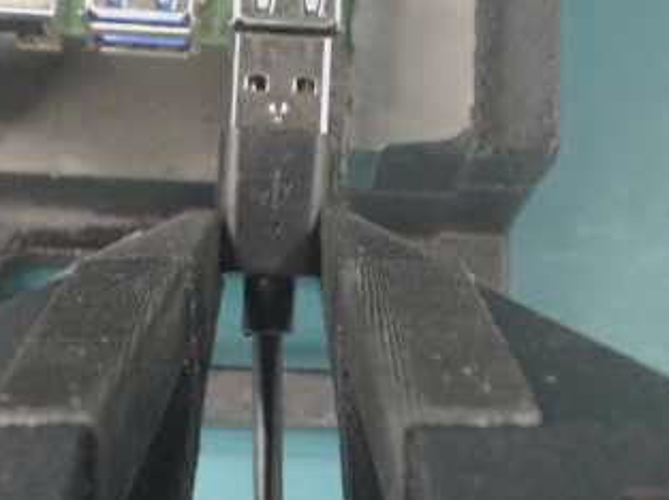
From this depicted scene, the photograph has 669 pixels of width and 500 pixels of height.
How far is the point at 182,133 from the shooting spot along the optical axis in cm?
15.8

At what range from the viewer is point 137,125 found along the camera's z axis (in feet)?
0.509

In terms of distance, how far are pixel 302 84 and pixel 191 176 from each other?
17mm

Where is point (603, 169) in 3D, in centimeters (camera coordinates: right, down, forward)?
(4.0, -1.2, 20.7)

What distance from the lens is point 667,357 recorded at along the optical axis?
20.2 cm

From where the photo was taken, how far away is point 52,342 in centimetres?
9.9

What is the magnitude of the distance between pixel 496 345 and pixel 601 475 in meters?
0.021

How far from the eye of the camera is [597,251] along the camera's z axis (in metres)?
0.205

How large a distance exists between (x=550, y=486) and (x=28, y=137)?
92 millimetres

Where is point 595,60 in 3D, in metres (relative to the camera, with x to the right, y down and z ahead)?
(0.039, -0.028, 0.210)

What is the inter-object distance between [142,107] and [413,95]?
0.101ft

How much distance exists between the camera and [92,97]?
155mm

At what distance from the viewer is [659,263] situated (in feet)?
0.672

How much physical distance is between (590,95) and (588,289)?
2.9cm

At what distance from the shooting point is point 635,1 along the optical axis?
21.2cm

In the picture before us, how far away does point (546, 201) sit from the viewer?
20.6cm

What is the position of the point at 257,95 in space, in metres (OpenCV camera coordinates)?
(-0.009, -0.018, 0.159)

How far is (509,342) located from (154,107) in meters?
0.067
